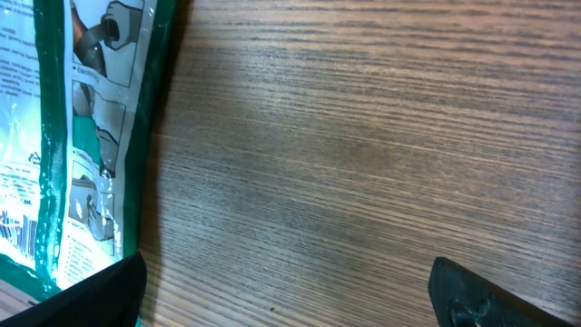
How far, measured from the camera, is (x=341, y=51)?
11.4cm

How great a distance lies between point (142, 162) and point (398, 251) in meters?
0.136

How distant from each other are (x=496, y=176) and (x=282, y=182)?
0.084 metres

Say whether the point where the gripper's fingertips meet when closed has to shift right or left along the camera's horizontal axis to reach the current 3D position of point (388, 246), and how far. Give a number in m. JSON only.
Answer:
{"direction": "right", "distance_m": 0.043}

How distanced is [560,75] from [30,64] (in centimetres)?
24.3

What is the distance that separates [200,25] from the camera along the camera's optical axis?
0.437 ft

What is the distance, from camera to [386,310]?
0.434 feet

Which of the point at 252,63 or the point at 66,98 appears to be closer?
the point at 252,63

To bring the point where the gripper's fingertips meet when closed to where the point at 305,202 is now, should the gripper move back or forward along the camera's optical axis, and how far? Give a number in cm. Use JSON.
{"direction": "forward", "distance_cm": 4.0}

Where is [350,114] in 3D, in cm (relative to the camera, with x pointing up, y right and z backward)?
(1.9, 2.5, -11.8)

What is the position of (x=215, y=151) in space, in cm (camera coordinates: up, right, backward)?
(0.6, -3.6, -14.6)

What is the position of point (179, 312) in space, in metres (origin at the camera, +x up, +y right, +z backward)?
(-0.094, -0.068, -0.183)

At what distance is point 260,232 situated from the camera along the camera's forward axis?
14.7cm

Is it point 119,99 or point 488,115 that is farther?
point 119,99

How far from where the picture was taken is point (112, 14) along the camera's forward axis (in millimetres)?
133

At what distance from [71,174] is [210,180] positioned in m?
0.092

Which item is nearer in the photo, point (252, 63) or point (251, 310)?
point (252, 63)

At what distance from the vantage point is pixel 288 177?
0.442 ft

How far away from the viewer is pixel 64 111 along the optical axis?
0.164 meters

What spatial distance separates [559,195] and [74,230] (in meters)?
0.242

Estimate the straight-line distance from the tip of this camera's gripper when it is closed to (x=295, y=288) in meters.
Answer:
0.060

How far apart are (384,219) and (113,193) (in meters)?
0.139

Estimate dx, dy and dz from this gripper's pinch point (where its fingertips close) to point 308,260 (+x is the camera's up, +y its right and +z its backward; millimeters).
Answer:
(-12, 10, -46)

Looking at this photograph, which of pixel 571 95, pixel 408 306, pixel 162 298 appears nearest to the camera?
pixel 571 95

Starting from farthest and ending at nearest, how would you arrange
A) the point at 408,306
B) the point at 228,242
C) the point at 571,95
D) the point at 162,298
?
the point at 162,298
the point at 228,242
the point at 408,306
the point at 571,95

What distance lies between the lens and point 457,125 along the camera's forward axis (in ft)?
0.347

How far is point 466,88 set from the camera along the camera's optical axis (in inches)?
4.03
